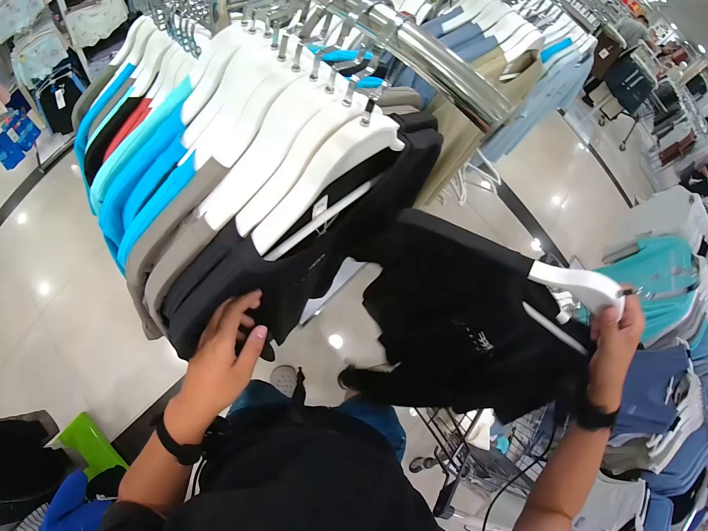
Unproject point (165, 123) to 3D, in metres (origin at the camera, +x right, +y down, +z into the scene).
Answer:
(-0.196, -0.146, 0.261)

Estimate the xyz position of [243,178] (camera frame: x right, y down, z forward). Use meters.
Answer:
(-0.100, -0.078, 0.264)

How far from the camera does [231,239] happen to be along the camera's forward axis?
263 mm

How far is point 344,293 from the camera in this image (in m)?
1.485

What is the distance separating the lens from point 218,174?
0.864 feet

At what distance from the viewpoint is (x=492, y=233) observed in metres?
1.805

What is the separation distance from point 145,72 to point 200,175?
1.020ft

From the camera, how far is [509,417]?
0.587 meters

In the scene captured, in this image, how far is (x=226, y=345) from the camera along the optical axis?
305 mm

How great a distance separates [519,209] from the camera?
1875 mm

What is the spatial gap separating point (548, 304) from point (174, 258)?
42.7cm

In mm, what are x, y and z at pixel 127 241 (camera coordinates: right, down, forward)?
(-235, -22, 266)

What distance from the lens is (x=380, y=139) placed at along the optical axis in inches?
10.13

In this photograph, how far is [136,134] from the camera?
9.95 inches
